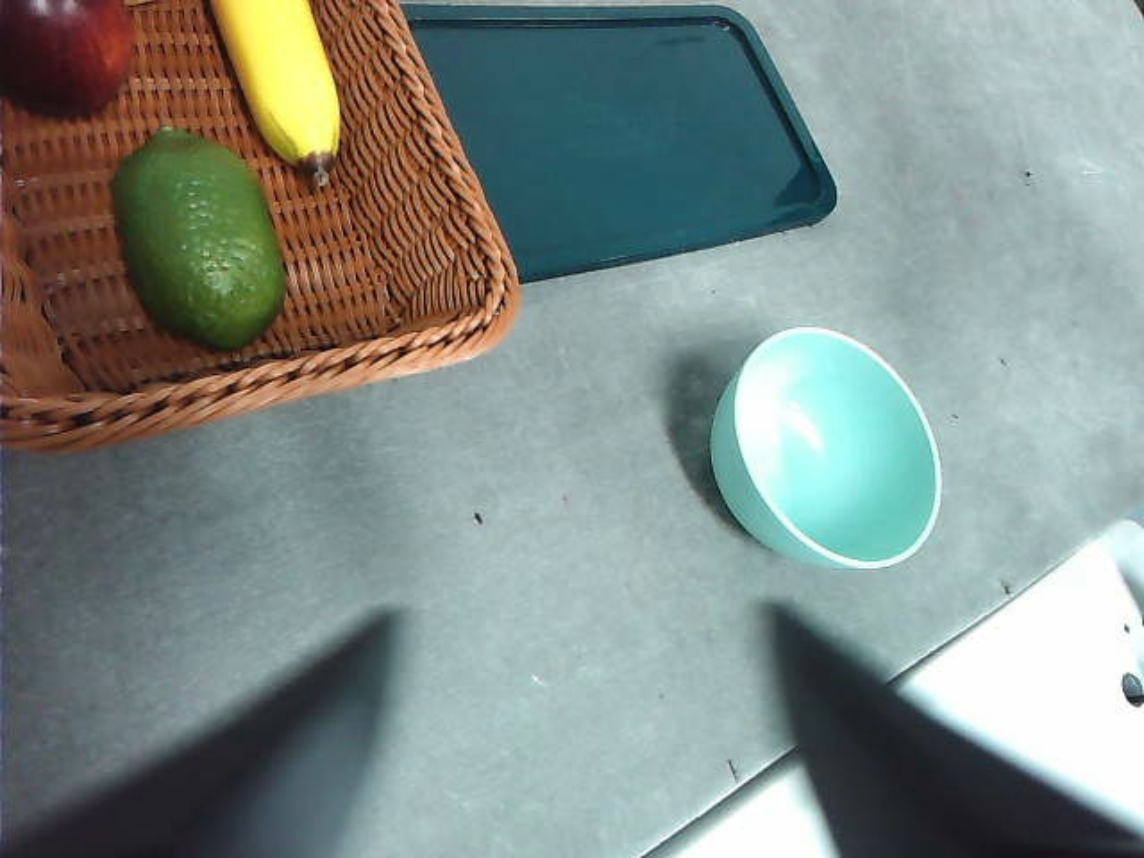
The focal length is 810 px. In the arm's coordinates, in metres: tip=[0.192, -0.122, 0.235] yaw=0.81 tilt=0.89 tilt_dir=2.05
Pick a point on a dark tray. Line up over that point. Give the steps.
Dark tray: pixel (617, 134)
Spot straight below the gripper: (368, 756)
Error right in the image ≈ 0.098 m
Error up in the image ≈ 0.336 m
Image right, in the arm's axes = (cos(yaw), sin(yaw)) = (cos(0.81), sin(0.81)) = (0.689, 0.724)
Image up, in the arm's axes = (-sin(yaw), cos(yaw)) = (-0.724, 0.689)
Move = error right * image right + error up * image up = 0.098 * (0.689, 0.724) + 0.336 * (-0.724, 0.689) = (-0.176, 0.302) m
New position = tip + move = (0.192, -0.122) + (-0.176, 0.302) = (0.016, 0.180) m
Length of the move = sqrt((-0.176)^2 + 0.302^2) = 0.350 m
Already lined up (within 0.02 m)? 0.350 >= 0.02, so no
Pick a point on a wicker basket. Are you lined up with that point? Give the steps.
Wicker basket: pixel (431, 342)
Spot straight below the gripper: (368, 756)
Error right in the image ≈ -0.004 m
Error up in the image ≈ 0.142 m
Image right, in the arm's axes = (cos(yaw), sin(yaw)) = (cos(0.81), sin(0.81)) = (0.689, 0.724)
Image up, in the arm's axes = (-sin(yaw), cos(yaw)) = (-0.724, 0.689)
Move = error right * image right + error up * image up = -0.004 * (0.689, 0.724) + 0.142 * (-0.724, 0.689) = (-0.106, 0.095) m
New position = tip + move = (0.192, -0.122) + (-0.106, 0.095) = (0.086, -0.027) m
Length of the move = sqrt((-0.106)^2 + 0.095^2) = 0.142 m
Lined up (within 0.02 m)? 0.142 >= 0.02, so no
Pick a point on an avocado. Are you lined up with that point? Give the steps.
Avocado: pixel (199, 238)
Spot straight below the gripper: (368, 756)
Error right in the image ≈ -0.088 m
Error up in the image ≈ 0.159 m
Image right, in the arm's axes = (cos(yaw), sin(yaw)) = (cos(0.81), sin(0.81)) = (0.689, 0.724)
Image up, in the arm's axes = (-sin(yaw), cos(yaw)) = (-0.724, 0.689)
Move = error right * image right + error up * image up = -0.088 * (0.689, 0.724) + 0.159 * (-0.724, 0.689) = (-0.176, 0.046) m
New position = tip + move = (0.192, -0.122) + (-0.176, 0.046) = (0.016, -0.076) m
Length of the move = sqrt((-0.176)^2 + 0.046^2) = 0.182 m
Lined up (within 0.02 m)? 0.182 >= 0.02, so no
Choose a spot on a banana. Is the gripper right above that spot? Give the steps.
Banana: pixel (279, 75)
Spot straight below the gripper: (368, 756)
Error right in the image ≈ -0.077 m
Error up in the image ≈ 0.253 m
Image right, in the arm's axes = (cos(yaw), sin(yaw)) = (cos(0.81), sin(0.81)) = (0.689, 0.724)
Image up, in the arm's axes = (-sin(yaw), cos(yaw)) = (-0.724, 0.689)
Move = error right * image right + error up * image up = -0.077 * (0.689, 0.724) + 0.253 * (-0.724, 0.689) = (-0.236, 0.119) m
New position = tip + move = (0.192, -0.122) + (-0.236, 0.119) = (-0.044, -0.003) m
Length of the move = sqrt((-0.236)^2 + 0.119^2) = 0.264 m
Lined up (within 0.02 m)? 0.264 >= 0.02, so no
